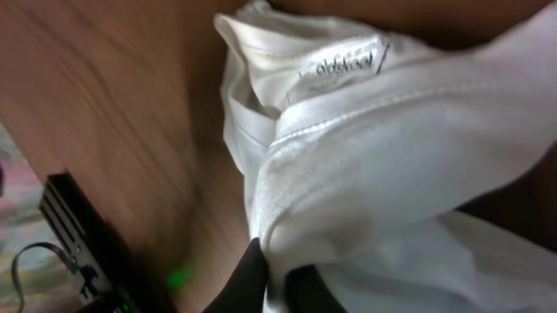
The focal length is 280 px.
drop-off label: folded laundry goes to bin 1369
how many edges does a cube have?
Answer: 12 edges
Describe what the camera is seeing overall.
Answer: A crumpled white garment or cloth with a small dark text print is bunched up on a brown wooden-looking surface, with black gripper tips at the bottom edge. A black object with a cable sits at the lower left next to a patch of multicoloured pastel material. The view is tilted and a bit blurry.
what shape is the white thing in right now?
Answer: It's an irregular, crumpled heap with folds running through it.
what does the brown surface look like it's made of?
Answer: Wood, or a wood-look finish
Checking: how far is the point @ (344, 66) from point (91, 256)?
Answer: Approx. 32.5 cm.
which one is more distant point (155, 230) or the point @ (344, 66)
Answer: Point (155, 230).
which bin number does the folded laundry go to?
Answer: Bin 1369
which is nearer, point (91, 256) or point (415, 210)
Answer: Point (415, 210).
